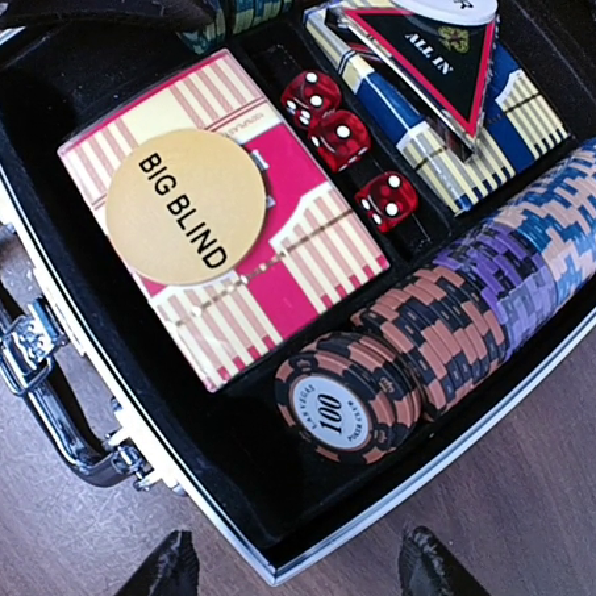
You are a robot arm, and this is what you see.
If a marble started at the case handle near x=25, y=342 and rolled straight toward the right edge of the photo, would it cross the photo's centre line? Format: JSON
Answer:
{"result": "yes"}
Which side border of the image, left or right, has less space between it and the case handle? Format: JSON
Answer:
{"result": "left"}
